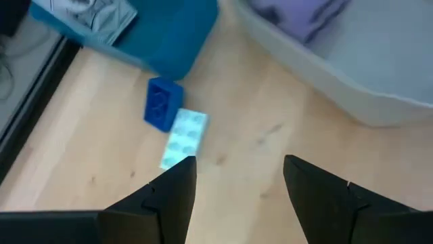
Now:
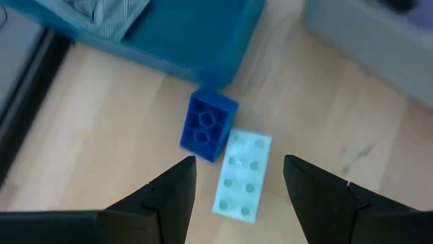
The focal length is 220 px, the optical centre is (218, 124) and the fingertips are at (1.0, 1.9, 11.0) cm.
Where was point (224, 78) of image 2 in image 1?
[180, 72]
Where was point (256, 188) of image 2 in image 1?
[190, 150]
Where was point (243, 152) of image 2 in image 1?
[183, 124]
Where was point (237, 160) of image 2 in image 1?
[179, 130]
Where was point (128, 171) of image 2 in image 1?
[106, 139]
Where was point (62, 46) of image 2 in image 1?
[73, 49]
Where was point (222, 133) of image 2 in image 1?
[168, 109]
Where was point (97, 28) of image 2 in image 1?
[94, 35]
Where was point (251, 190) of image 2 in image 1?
[186, 151]
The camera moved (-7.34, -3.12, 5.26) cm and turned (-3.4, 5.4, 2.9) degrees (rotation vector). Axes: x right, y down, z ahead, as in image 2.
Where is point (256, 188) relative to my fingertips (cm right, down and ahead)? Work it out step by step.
Match in image 1: (190, 150)
Lens distortion: small
Without the rotation = (190, 150) rotated by (3.4, -5.4, -2.9) degrees = (170, 139)
Parallax in x = 170 - 256 = -86 px
Pixels from centre = 170 - 218 = -48 px
Depth = (focal length * move right - pixels from centre * move ahead) / parallax = (220 * (-7.34) - (-48) * 5.26) / (-86) = (-1614.8 - (-252.48)) / (-86) = -1362.32 / (-86) = 15.8 cm
Right of the camera = (x - centre x) * depth / focal length = (256 - 218) * 15.8 / 220 = 2.7 cm
Down from the camera = (y - centre y) * depth / focal length = (188 - 124) * 15.8 / 220 = 4.6 cm
From the fingertips = (right, down, depth) - fingertips = (2.7, 4.6, 15.8) - (1.0, 1.9, 11.0) = (1.7, 2.7, 4.8) cm
Between the fingers? no
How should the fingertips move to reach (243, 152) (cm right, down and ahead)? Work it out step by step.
Match in image 1: (183, 124)
Lens distortion: small
Without the rotation = (183, 124) rotated by (3.4, -5.4, -2.9) degrees = (161, 113)
Parallax in x = 161 - 243 = -82 px
Pixels from centre = 161 - 218 = -57 px
Depth = (focal length * move right - pixels from centre * move ahead) / parallax = (220 * (-7.34) - (-57) * 5.26) / (-82) = (-1614.8 - (-299.82)) / (-82) = -1314.98 / (-82) = 16.0 cm
Right of the camera = (x - centre x) * depth / focal length = (243 - 218) * 16.0 / 220 = 1.8 cm
Down from the camera = (y - centre y) * depth / focal length = (152 - 124) * 16.0 / 220 = 2.0 cm
From the fingertips = (right, down, depth) - fingertips = (1.8, 2.0, 16.0) - (1.0, 1.9, 11.0) = (0.8, 0.1, 5.0) cm
Between the fingers? no
